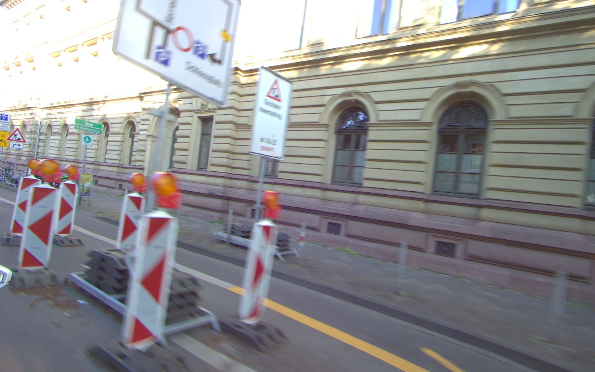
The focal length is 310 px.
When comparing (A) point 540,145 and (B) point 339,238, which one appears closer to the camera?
(A) point 540,145

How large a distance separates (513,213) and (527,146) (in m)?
1.48

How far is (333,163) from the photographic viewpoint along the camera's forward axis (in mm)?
10067

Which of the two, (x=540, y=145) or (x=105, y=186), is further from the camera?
(x=105, y=186)

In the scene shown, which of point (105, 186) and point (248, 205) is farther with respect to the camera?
point (105, 186)

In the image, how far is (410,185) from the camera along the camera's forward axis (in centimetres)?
819

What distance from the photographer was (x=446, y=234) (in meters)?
7.54

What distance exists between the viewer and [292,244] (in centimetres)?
899

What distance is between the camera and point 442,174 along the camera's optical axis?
27.4 feet

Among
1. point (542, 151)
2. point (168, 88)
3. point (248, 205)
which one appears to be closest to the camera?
point (168, 88)

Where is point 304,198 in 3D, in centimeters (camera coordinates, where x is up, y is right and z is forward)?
(-14, 18, 989)

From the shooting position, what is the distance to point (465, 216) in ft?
25.3

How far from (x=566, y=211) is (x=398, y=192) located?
346cm

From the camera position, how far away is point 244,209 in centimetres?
1108

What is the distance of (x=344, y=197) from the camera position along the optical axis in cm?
952

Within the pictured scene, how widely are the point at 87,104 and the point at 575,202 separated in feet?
83.7

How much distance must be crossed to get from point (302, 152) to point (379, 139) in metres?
2.57

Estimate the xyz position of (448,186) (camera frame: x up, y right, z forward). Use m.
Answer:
(0.21, 4.05, 8.28)

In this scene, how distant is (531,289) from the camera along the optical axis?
21.2ft

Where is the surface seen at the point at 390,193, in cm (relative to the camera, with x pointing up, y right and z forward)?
(1, 250, 837)

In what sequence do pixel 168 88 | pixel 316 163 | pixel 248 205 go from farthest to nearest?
pixel 248 205 > pixel 316 163 > pixel 168 88

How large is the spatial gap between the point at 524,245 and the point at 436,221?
6.22 ft

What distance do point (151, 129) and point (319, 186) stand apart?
36.4 feet
